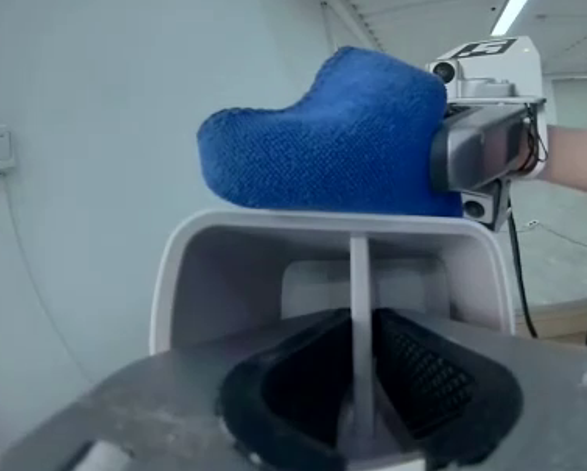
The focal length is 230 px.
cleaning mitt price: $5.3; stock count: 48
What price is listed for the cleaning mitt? $5.3
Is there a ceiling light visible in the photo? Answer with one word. Yes
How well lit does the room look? Fairly bright, with cool-toned light
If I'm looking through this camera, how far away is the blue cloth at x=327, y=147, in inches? ~2.6 in.
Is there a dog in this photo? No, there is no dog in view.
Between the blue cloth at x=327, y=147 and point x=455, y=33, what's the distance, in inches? ~137.7 in.
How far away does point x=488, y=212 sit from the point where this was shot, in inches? ~5.6 in.
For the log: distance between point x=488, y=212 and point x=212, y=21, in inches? ~40.6 in.
